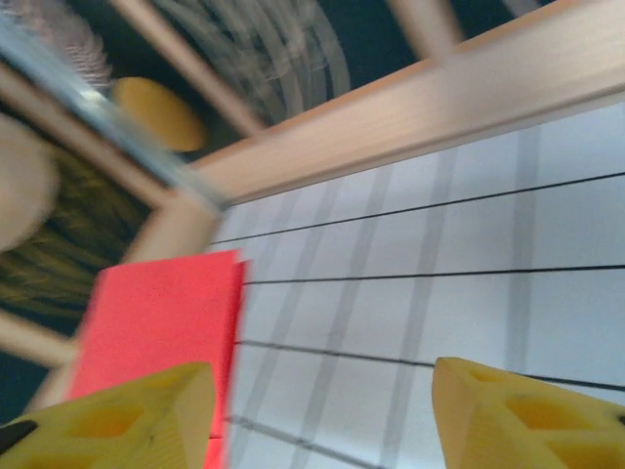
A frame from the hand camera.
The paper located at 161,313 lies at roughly 8.4 inches from the camera.
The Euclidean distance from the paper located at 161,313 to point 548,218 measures 14.3 inches.
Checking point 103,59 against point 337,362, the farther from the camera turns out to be point 103,59.
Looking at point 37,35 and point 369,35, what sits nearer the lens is point 369,35.
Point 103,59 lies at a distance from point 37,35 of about 4.7 inches.
